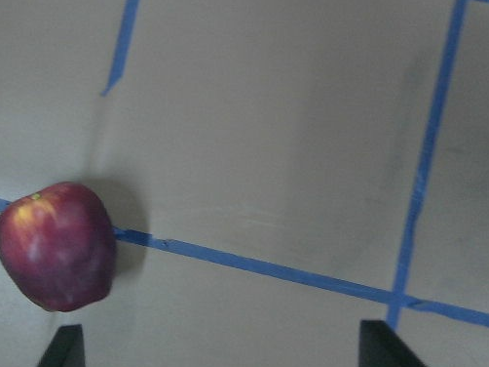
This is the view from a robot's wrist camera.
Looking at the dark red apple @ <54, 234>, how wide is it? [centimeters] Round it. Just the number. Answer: 7
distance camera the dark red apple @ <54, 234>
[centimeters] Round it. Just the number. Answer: 28
